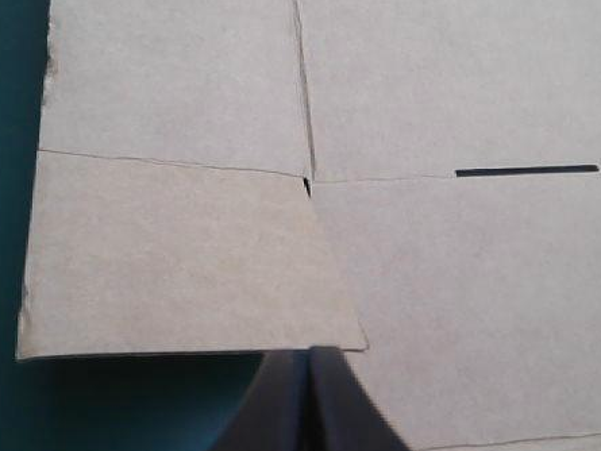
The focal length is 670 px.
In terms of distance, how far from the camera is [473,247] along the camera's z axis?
0.831ft

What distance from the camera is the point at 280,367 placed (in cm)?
10.6

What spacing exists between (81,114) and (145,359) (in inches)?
3.99

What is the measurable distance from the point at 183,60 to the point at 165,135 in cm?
3.7

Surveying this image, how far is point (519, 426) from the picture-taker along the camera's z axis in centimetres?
22.6

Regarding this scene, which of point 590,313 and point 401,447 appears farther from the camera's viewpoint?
point 590,313

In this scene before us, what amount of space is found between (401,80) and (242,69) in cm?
6.8

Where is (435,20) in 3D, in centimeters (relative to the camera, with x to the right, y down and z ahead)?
(6.1, -9.2, 30.1)

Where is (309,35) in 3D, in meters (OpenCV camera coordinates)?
(0.004, -0.082, 0.289)

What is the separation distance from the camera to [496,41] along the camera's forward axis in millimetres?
299

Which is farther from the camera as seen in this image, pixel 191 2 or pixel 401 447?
pixel 191 2

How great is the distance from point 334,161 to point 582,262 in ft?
0.334

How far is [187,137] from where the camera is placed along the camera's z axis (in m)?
0.261

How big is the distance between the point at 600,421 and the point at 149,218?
170 mm

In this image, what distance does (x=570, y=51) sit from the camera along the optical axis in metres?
0.301

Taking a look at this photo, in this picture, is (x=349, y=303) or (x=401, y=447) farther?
(x=349, y=303)

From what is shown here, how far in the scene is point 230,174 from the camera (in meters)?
0.254

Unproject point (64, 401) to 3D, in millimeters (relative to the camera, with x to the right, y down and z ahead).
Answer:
(-75, 56, 214)

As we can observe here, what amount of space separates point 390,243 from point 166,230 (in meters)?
0.083

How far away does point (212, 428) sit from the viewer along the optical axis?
0.215 metres

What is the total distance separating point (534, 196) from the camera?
0.266 meters
